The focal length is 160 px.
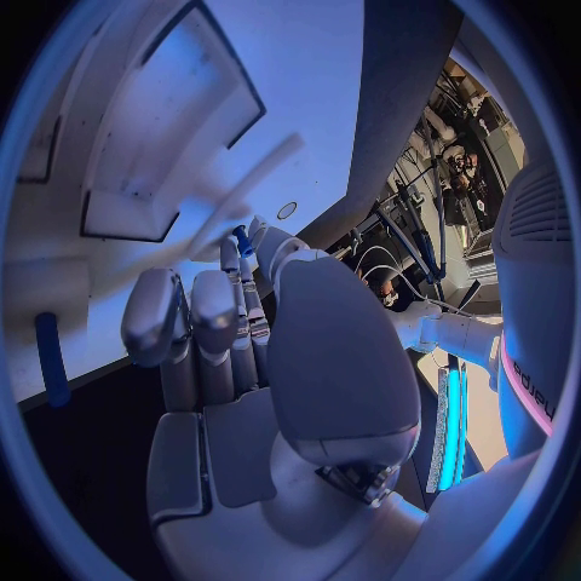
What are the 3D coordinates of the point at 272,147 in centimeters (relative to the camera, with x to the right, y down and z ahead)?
(-0.8, -6.7, 8.2)

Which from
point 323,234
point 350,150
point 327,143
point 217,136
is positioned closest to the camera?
point 217,136

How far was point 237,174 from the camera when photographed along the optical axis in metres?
0.08

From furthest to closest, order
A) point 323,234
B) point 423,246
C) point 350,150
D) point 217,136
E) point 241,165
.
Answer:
point 423,246 → point 323,234 → point 350,150 → point 241,165 → point 217,136

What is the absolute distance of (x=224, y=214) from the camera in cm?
10.3

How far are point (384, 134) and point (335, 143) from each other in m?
0.08

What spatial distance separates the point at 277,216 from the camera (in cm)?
15.0

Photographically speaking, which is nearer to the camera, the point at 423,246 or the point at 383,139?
the point at 383,139

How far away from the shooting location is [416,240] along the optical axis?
1.913ft

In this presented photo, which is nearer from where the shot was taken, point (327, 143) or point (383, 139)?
point (327, 143)

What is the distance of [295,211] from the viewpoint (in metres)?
0.17

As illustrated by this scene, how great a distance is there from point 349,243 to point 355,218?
1053 mm

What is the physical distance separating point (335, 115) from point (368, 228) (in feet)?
4.37

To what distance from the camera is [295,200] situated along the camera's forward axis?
0.487 feet

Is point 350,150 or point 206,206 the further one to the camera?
point 350,150

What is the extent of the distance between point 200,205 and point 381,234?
4.985 feet

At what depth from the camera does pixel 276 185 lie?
11.2 cm

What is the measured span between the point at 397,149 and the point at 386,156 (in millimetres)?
24

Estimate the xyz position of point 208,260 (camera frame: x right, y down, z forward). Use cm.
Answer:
(-7.1, -2.1, 13.9)

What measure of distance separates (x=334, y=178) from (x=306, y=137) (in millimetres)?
84

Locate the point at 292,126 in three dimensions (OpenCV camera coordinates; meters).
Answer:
(0.004, -0.075, 0.076)

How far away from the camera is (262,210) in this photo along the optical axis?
0.413ft

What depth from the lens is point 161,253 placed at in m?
0.09
